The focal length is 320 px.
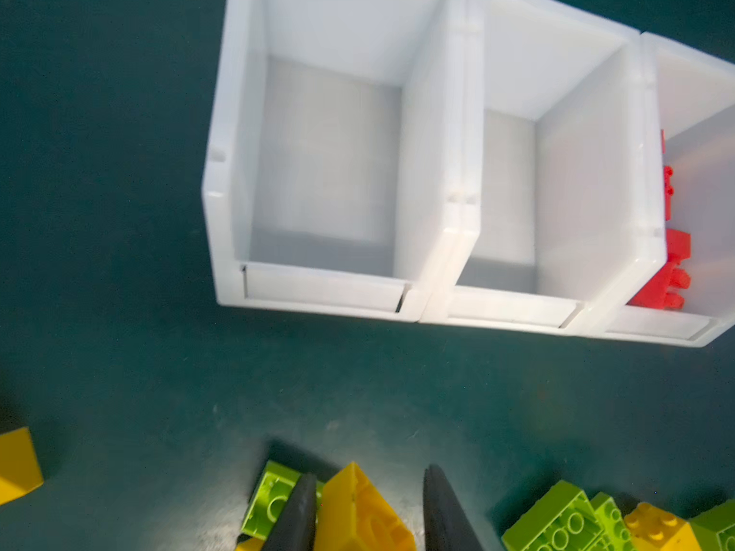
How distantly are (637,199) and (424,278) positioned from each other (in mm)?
135

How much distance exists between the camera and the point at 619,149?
0.21 metres

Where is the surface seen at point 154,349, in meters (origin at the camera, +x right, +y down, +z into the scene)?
(-0.130, 0.043, 0.191)

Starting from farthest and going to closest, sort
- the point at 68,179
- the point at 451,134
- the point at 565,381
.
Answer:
1. the point at 565,381
2. the point at 68,179
3. the point at 451,134

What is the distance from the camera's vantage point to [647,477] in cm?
26.3

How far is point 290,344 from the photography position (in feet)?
0.69

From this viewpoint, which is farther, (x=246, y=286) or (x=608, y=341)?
(x=608, y=341)

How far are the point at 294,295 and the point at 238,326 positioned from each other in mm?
50

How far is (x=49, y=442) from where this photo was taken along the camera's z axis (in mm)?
170

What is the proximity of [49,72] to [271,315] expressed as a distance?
0.633 ft

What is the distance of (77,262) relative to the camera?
7.44 inches

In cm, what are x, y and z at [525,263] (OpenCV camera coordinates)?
(12.7, -0.7, 26.2)

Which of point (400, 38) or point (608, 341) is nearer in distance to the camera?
point (400, 38)

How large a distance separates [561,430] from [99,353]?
1.073 feet

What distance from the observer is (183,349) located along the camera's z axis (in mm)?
195

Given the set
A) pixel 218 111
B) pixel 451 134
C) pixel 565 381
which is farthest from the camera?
pixel 565 381

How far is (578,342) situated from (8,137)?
0.41 metres

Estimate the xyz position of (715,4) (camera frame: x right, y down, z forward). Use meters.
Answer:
(0.369, -0.268, 0.374)

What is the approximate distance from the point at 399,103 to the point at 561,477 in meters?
0.30

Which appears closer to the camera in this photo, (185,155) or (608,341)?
(185,155)

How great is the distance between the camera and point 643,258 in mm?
190

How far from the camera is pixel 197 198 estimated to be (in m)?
0.21

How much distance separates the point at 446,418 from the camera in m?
0.23
